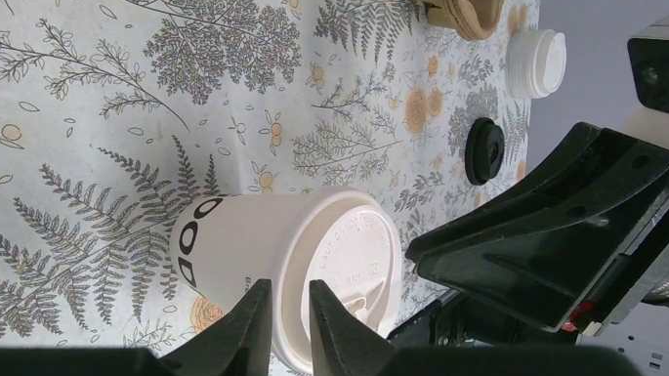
Camera distance of the brown pulp cup carrier seen at (455, 14)?
=> 14.3 inches.
Sideways move to line up with the brown pulp cup carrier seen at (455, 14), please.
=> Right 5.5 inches.
